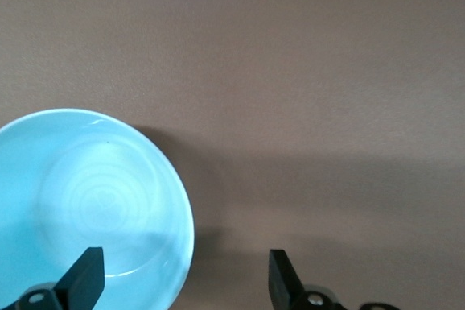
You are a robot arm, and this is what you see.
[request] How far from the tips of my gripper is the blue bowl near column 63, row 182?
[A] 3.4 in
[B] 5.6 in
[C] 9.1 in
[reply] A
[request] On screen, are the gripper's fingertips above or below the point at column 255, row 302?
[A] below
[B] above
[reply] B
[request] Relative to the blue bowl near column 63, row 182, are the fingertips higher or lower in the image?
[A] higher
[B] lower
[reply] B
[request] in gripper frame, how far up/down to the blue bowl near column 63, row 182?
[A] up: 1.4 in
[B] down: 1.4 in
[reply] A
